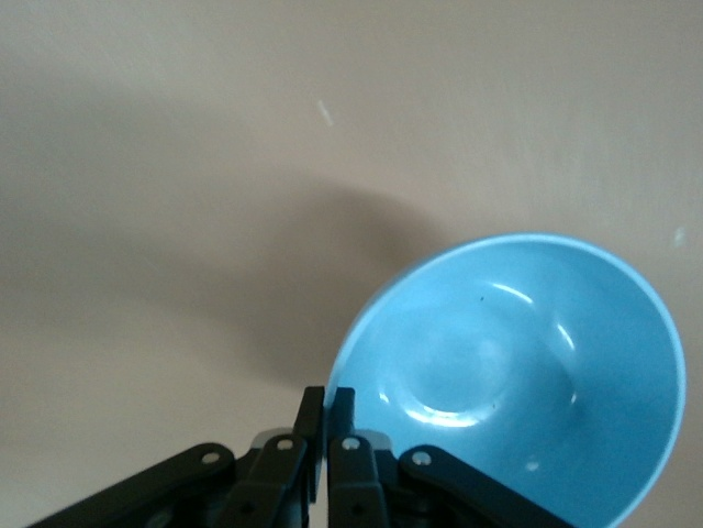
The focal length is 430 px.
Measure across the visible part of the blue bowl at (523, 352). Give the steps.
Real size: about 12.7 cm
Opposite edges: (371, 301), (680, 423)
Size in pixels = sqrt((680 - 371)^2 + (423 - 301)^2) = 332 px
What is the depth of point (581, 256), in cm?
16.4
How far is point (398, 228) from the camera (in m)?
0.253
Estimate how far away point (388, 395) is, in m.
0.198
